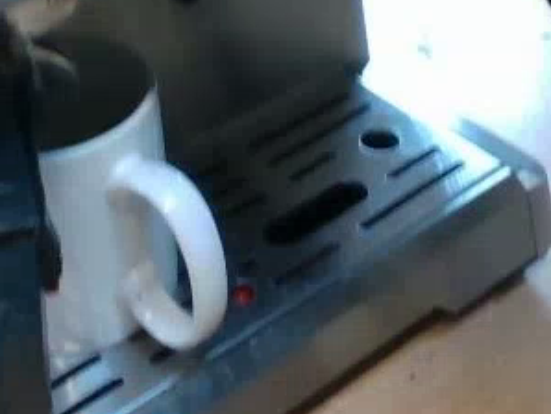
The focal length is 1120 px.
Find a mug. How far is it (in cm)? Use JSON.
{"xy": [122, 209], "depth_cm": 39.8}
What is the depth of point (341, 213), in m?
0.494
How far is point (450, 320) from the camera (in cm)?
51.4
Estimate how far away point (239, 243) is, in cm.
47.8
